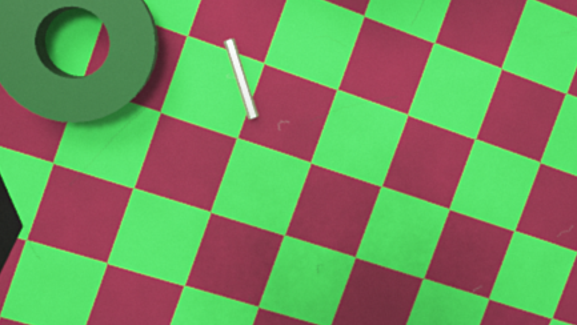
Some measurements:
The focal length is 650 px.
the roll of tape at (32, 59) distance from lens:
11.2 in.
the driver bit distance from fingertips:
8.9 in.
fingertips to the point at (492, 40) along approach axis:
8.8 in.
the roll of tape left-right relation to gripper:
Left.
